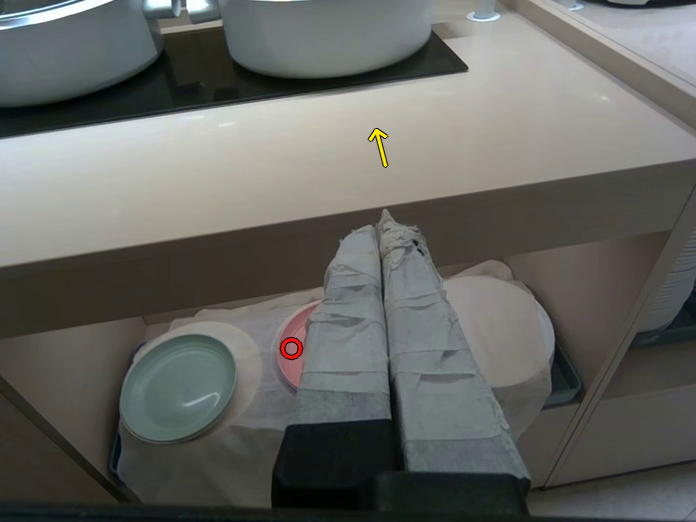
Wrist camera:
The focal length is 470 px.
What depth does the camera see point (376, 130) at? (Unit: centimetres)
Around 52.8 centimeters

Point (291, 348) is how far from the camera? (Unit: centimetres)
Around 80.0 centimeters

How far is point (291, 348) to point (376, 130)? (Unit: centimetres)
Around 42.5 centimeters

